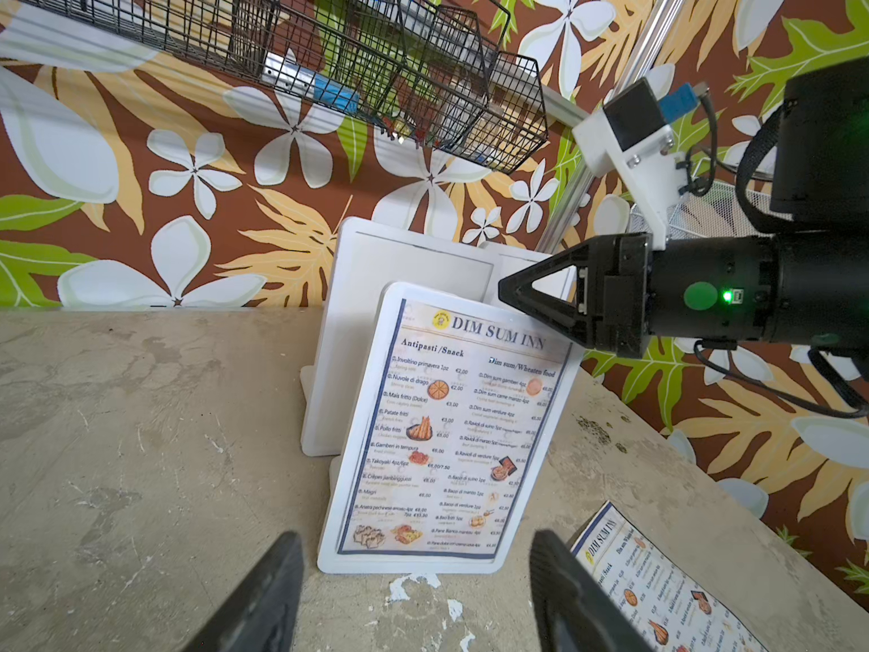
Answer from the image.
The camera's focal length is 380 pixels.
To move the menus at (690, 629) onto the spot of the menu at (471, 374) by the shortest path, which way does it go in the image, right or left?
left

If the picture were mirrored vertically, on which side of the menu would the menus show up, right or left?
right

